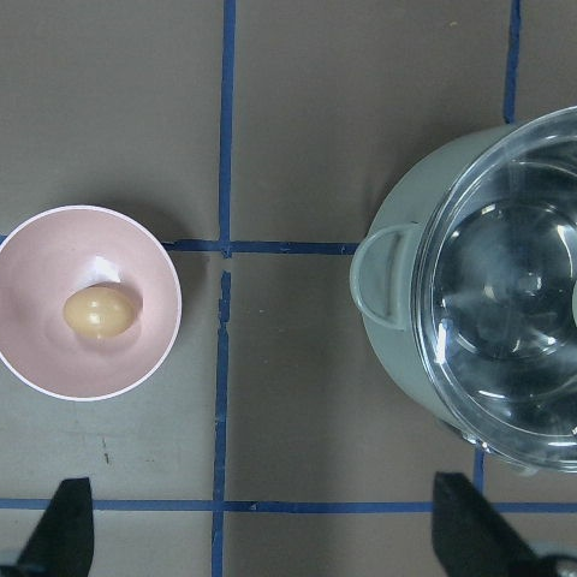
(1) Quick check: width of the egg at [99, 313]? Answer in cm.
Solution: 5.8 cm
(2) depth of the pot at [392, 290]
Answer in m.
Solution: 0.377 m
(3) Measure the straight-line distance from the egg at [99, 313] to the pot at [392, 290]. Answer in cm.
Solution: 22.5 cm
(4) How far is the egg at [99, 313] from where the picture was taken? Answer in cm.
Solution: 44.8 cm
